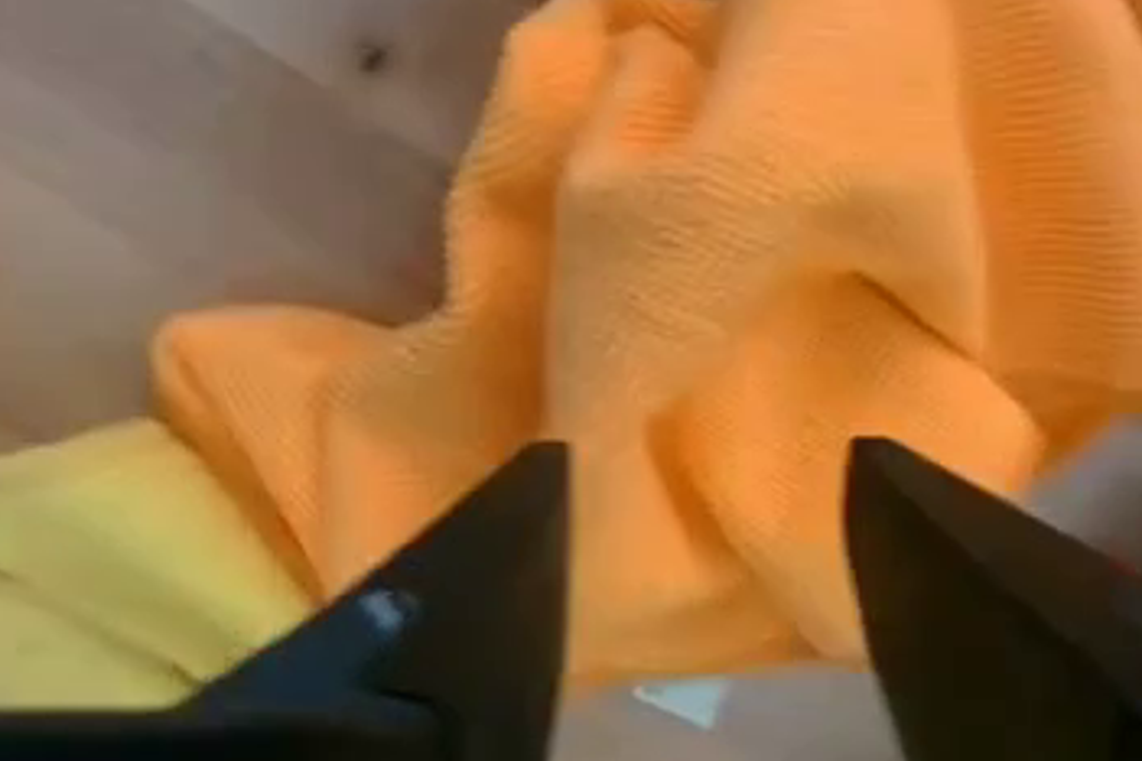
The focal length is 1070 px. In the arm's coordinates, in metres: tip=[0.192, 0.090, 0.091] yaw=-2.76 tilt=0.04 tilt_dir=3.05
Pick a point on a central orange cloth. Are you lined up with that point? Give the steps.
Central orange cloth: at (831, 209)
Going straight down, the gripper lands at: (703, 348)
Gap right in the picture ≈ 0.015 m
Gap up in the picture ≈ 0.021 m
Picture right, in the arm's axes = (cos(yaw), sin(yaw)) = (cos(-2.76), sin(-2.76)) = (-0.928, -0.372)
Picture up, in the arm's axes = (-sin(yaw), cos(yaw)) = (0.372, -0.928)
Move = gap right × picture right + gap up × picture up = 0.015 × (-0.928, -0.372) + 0.021 × (0.372, -0.928) = (-0.006, -0.025) m
Goal = tip + move = (0.192, 0.090) + (-0.006, -0.025) = (0.186, 0.065) m
Length of the move = √((-0.006)² + (-0.025)²) = 0.026 m
Lined up (within 0.02 m)? 0.026 ≥ 0.02, so no
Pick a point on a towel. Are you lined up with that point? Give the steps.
Towel: at (50, 577)
Going straight down, the gripper lands at: (703, 348)
Gap right in the picture ≈ -0.118 m
Gap up in the picture ≈ -0.063 m
Picture right, in the arm's axes = (cos(yaw), sin(yaw)) = (cos(-2.76), sin(-2.76)) = (-0.928, -0.372)
Picture up, in the arm's axes = (-sin(yaw), cos(yaw)) = (0.372, -0.928)
Move = gap right × picture right + gap up × picture up = -0.118 × (-0.928, -0.372) + (-0.063) × (0.372, -0.928) = (0.086, 0.102) m
Goal = tip + move = (0.192, 0.090) + (0.086, 0.102) = (0.278, 0.192) m
Length of the move = √(0.086² + 0.102²) = 0.133 m
Lined up (within 0.02 m)? 0.133 ≥ 0.02, so no
